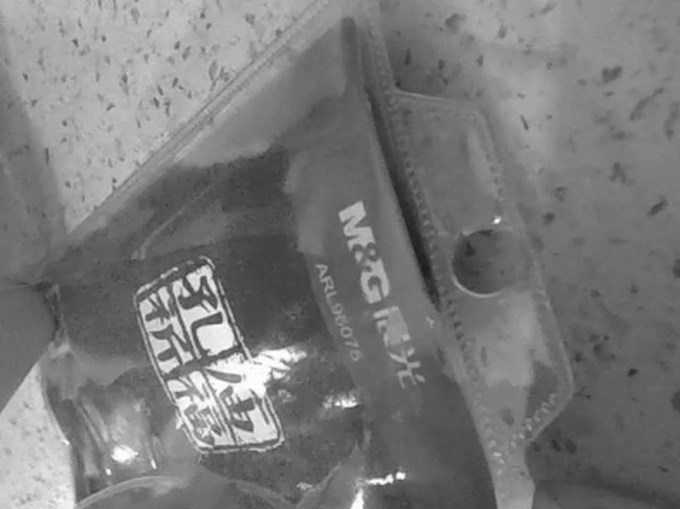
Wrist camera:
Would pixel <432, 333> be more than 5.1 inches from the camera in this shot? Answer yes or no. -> No.
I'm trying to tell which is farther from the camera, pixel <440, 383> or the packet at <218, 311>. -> The packet at <218, 311>.
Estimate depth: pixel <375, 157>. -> Approximately 3.4 inches.
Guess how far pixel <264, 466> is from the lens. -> Approximately 4.6 inches.
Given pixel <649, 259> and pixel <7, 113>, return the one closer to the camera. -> Pixel <649, 259>.
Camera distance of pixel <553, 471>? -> Approximately 3.6 inches.
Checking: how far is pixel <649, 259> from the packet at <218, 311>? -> Approximately 2.8 inches.
